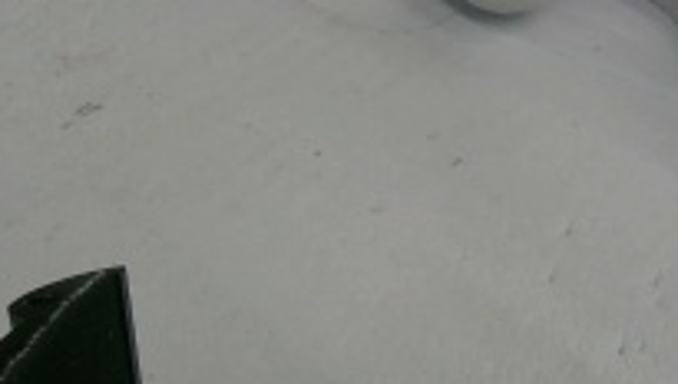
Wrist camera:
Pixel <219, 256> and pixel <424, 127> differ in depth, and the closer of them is pixel <219, 256>.
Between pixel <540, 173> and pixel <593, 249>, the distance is 34 millimetres.
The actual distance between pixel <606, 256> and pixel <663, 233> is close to 20 millimetres.
